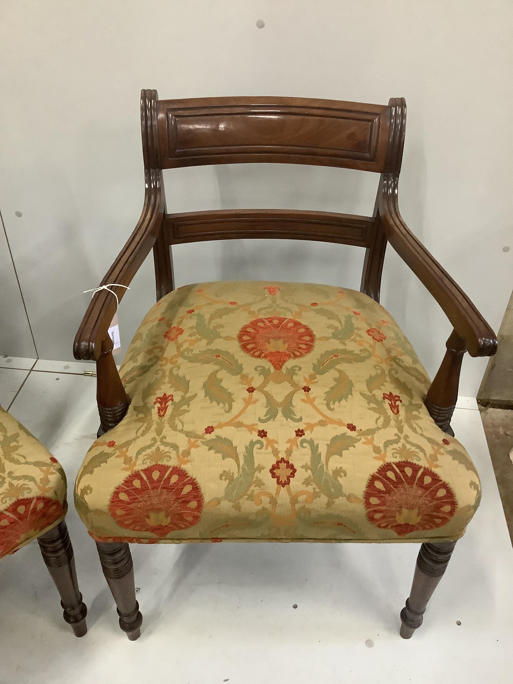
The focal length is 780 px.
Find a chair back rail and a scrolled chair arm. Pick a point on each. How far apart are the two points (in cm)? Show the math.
Chair back rail: pixel (271, 132), depth ≈ 128.7 cm
Scrolled chair arm: pixel (121, 271), depth ≈ 112.3 cm
Gap in the image plane ≈ 32.8 cm
Depth gap = 128.7 − 112.3 = 16.4 cm
Distance = √(gap in the image plane² + depth gap²) = √(32.8² + 16.4²) = 36.7 cm
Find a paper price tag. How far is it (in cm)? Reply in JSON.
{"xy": [115, 333], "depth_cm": 123.2}
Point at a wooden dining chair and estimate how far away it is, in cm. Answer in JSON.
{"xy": [275, 365], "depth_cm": 116.7}
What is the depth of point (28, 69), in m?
1.438
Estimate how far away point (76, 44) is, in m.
1.398
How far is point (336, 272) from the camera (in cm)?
163.3
